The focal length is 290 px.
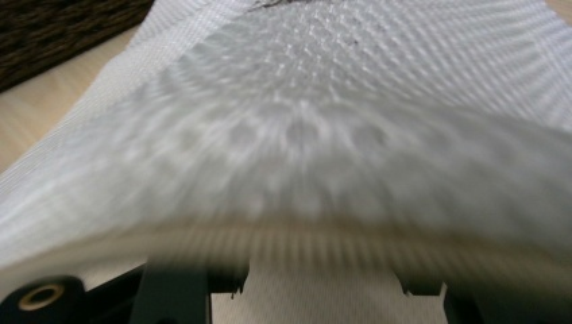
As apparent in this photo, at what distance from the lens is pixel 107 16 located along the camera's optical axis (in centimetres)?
24.3

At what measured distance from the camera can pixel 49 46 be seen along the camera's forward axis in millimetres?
225

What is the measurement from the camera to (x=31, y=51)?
219 mm

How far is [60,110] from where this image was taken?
20.6 centimetres

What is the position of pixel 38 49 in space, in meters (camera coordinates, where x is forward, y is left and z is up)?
(0.221, 0.188, 0.085)

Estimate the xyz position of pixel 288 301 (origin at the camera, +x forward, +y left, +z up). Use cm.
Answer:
(9.7, -0.1, -4.6)

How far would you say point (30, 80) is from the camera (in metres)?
0.230

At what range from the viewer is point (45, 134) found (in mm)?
193

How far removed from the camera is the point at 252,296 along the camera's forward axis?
0.095 m

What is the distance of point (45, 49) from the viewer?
224 mm

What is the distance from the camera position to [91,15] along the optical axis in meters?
0.234
